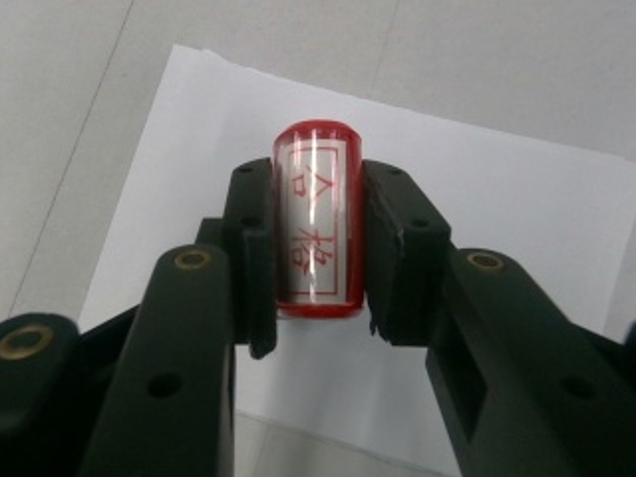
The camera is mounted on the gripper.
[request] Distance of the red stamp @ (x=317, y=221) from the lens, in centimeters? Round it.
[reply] approx. 10 cm
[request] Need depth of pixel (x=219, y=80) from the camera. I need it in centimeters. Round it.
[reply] approx. 15 cm
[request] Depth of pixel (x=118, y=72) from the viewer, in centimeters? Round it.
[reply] approx. 15 cm
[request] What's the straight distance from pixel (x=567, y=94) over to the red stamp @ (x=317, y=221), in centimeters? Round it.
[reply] approx. 11 cm
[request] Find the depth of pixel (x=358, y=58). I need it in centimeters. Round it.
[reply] approx. 15 cm
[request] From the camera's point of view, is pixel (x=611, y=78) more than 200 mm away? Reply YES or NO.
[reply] NO
